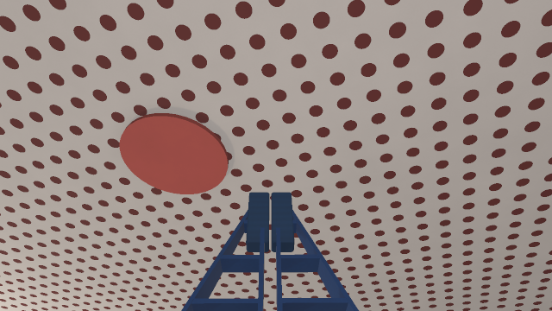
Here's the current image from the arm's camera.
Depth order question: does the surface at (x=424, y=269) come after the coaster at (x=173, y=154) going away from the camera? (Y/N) Y
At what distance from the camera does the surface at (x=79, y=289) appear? 48.6 cm
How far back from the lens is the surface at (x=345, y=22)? 20.8 cm
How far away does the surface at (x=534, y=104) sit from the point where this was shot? 24.1 cm
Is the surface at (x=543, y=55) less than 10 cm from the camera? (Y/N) N
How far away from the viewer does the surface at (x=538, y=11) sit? 19.8 cm
